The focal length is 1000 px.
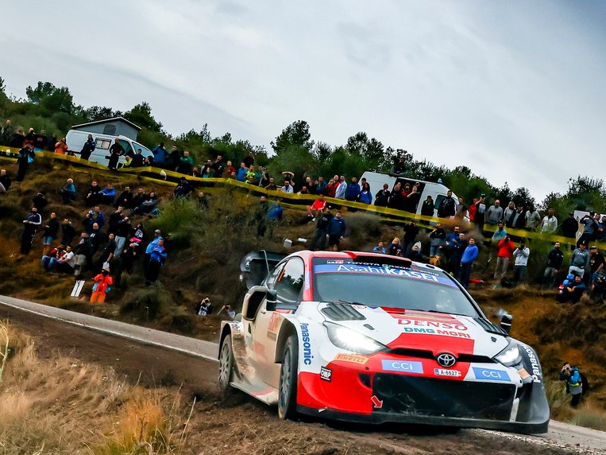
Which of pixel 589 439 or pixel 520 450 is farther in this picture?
pixel 589 439

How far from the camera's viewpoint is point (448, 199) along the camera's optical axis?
3230 cm

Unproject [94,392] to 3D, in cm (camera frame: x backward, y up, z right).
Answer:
(-1243, -205, -260)

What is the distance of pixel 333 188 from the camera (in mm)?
35903

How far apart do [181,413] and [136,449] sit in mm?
3187

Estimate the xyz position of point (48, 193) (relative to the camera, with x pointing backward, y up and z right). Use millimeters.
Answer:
(-43396, 1453, -10972)

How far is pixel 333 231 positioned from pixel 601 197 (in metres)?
31.2

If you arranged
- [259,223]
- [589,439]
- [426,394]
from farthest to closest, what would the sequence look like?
[259,223], [589,439], [426,394]

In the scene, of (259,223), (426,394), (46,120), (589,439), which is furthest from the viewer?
(46,120)

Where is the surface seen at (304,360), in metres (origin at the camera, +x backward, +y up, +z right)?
(-8.84, -1.18, 0.01)

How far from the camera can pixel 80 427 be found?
1018cm

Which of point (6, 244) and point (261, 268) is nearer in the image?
point (261, 268)

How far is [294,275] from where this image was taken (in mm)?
10705

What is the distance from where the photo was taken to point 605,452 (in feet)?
31.6

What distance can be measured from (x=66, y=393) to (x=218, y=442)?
438cm

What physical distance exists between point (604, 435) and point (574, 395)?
871 cm

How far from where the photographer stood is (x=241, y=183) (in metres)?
37.5

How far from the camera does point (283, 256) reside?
44.0 ft

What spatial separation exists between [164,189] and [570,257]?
18.1 metres

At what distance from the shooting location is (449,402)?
864cm

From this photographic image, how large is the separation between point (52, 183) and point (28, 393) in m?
32.7

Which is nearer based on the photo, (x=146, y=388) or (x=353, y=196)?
(x=146, y=388)

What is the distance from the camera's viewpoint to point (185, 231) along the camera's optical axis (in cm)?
3590
